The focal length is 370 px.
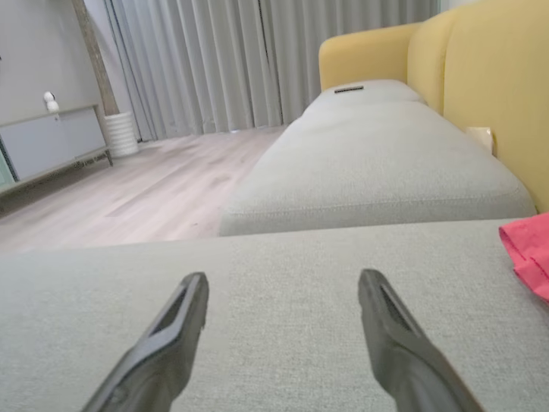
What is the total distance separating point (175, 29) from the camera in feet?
12.496

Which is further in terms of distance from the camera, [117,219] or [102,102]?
[102,102]

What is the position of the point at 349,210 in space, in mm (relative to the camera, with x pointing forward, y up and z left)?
(627, -8, -125)

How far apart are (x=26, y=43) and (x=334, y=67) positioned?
90.05 inches

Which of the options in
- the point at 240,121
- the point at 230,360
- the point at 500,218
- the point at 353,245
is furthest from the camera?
the point at 240,121

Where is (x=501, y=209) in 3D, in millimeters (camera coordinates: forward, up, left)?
(586, -5, -358)

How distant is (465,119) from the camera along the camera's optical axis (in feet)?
3.713

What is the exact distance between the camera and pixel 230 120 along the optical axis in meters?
4.004

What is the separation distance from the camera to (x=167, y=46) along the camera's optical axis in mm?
3886

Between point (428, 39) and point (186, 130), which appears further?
point (186, 130)

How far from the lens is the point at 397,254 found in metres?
0.356

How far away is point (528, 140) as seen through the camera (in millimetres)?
683

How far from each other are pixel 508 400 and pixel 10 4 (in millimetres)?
3642

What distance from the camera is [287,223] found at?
25.50 inches

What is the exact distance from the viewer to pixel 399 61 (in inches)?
104.38

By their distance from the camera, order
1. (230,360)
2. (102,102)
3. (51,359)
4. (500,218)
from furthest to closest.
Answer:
1. (102,102)
2. (500,218)
3. (51,359)
4. (230,360)

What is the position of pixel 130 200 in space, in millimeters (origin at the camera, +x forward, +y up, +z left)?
(2099, 27, 803)

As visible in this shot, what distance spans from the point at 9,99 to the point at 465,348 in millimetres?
3278

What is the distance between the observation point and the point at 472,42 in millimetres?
1082

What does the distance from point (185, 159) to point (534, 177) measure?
258.2 cm

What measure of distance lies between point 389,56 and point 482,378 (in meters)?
2.775

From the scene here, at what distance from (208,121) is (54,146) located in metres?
1.750

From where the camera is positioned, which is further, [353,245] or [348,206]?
[348,206]
